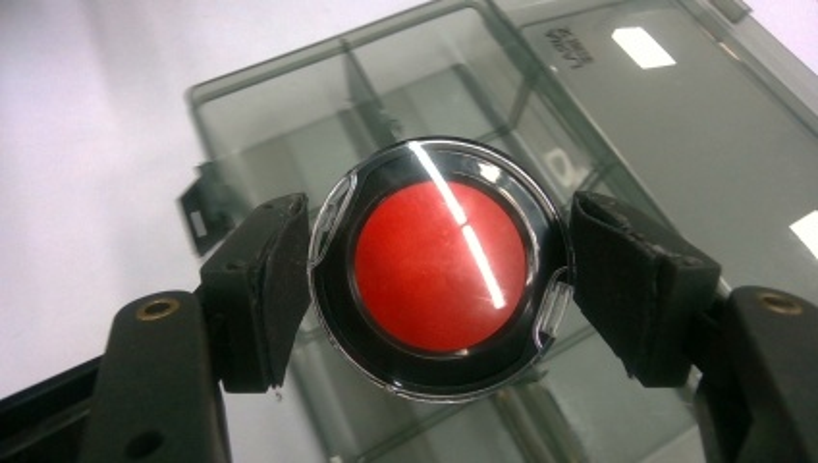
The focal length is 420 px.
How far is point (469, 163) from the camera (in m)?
0.093
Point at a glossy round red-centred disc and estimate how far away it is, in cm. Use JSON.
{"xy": [440, 267], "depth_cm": 8.9}
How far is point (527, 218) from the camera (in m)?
0.091
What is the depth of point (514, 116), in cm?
19.7
